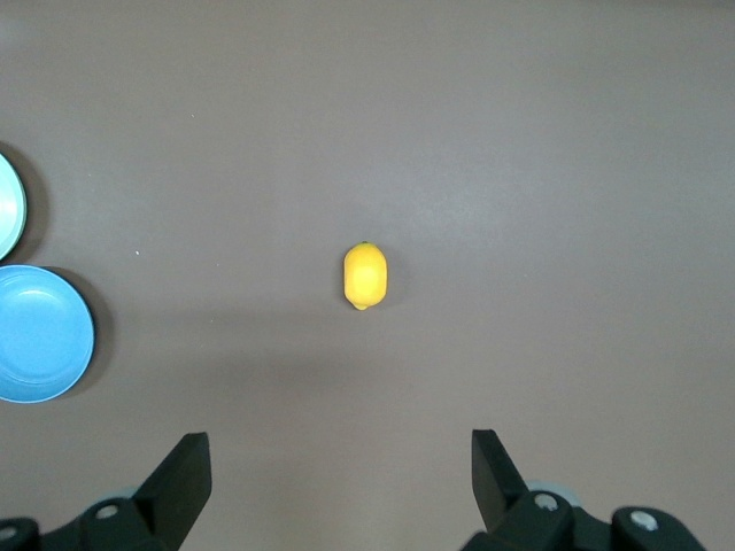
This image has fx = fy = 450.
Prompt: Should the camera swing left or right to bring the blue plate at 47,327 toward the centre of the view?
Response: left

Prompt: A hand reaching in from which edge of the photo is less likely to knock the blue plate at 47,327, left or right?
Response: right

